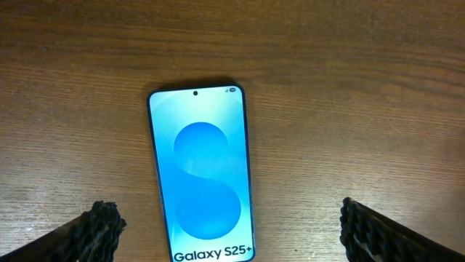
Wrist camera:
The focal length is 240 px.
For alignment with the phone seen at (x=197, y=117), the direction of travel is left.
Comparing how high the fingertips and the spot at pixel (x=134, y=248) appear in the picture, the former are higher.
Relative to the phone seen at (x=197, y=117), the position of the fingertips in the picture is lower.
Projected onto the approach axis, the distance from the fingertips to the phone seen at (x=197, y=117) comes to 10.0 cm.
